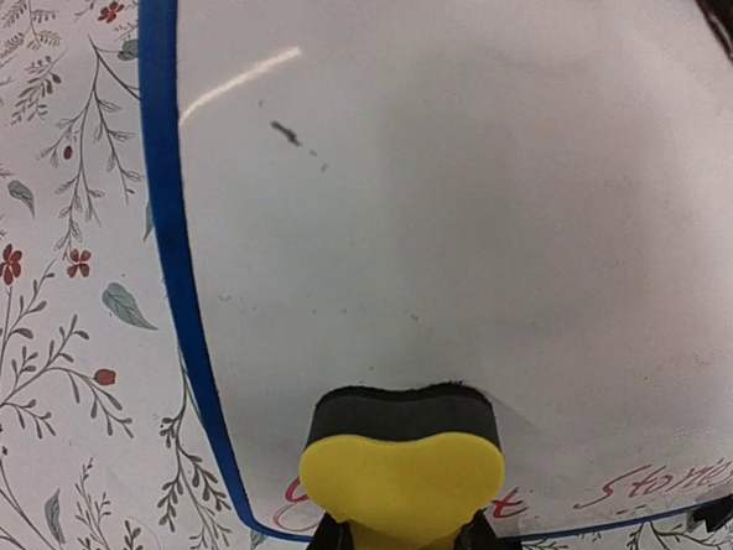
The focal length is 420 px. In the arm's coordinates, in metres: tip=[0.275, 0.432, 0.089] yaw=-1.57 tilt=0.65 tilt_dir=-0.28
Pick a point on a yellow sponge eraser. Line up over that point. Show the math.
Yellow sponge eraser: at (403, 476)
Spot straight below the gripper: (404, 512)
Gap right in the image ≈ -0.005 m
Gap up in the image ≈ 0.015 m
Image right, in the arm's axes = (cos(yaw), sin(yaw)) = (cos(-1.57), sin(-1.57)) = (0.001, -1.000)
Image up, in the arm's axes = (-sin(yaw), cos(yaw)) = (1.000, 0.001)
Move = gap right × image right + gap up × image up = -0.005 × (0.001, -1.000) + 0.015 × (1.000, 0.001) = (0.015, 0.005) m
Target = tip + move = (0.275, 0.432) + (0.015, 0.005) = (0.290, 0.437) m
Length of the move = √(0.015² + 0.005²) = 0.016 m
Lined up before moving (within 0.02 m)? 0.016 < 0.02, so yes
